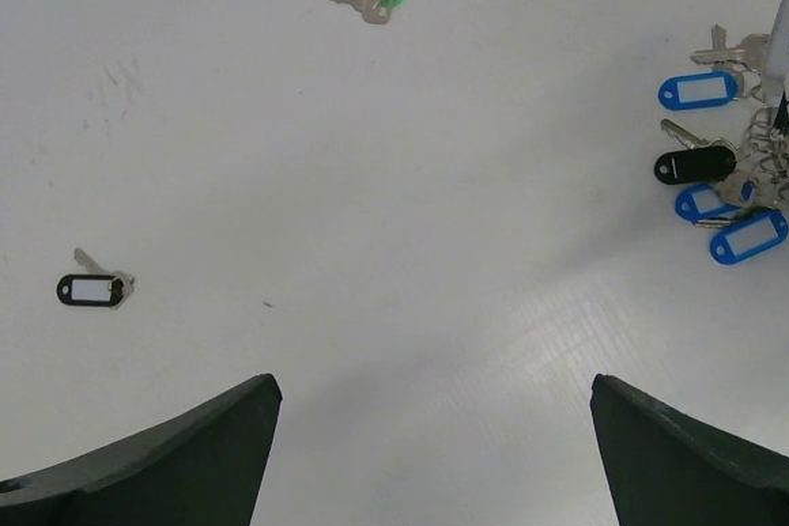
**how far is the black-tagged key at (702, 165) off the gripper centerline, left or right?**
16.9 centimetres to the right.

**Moving forward 60 centimetres along where it's aimed, does the hand stay short of the blue tag at (705, 90)? Return a boolean.**
False

**In the direction the fingers point, how far is the small key at (748, 53) ahead of the jaws?**
27.5 centimetres.

**Estimate the distance from the camera to the black-tagged key at (702, 165).**
33.6 centimetres.

**Is the small key at (748, 53) located on the left relative to the gripper in this image? Return a boolean.**
False

**Right or left: which way to slide the gripper toward the blue tag at (705, 90)?**
Right.

